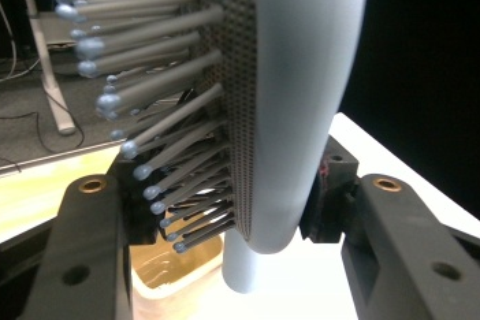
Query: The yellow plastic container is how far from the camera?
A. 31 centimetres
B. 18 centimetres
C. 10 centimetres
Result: A.
